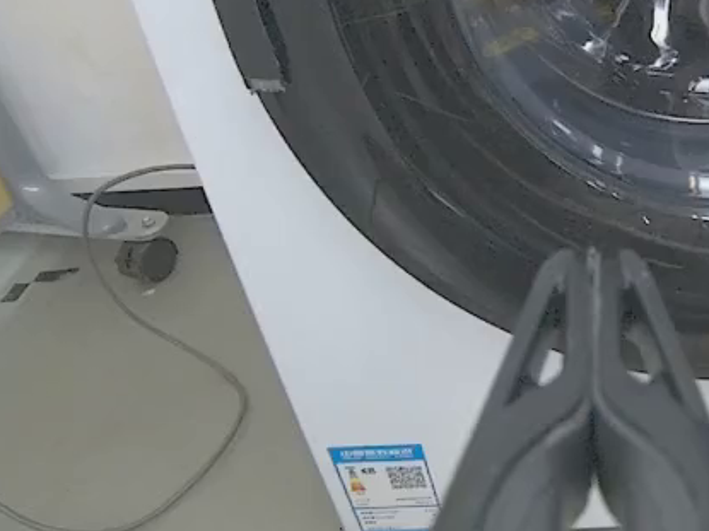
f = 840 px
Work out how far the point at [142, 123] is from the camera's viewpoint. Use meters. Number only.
1.152
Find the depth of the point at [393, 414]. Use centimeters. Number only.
59.0
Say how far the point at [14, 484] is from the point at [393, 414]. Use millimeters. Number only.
476
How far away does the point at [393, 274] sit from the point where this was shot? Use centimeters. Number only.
51.1
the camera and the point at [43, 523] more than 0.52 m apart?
Yes.
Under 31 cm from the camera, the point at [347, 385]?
No.
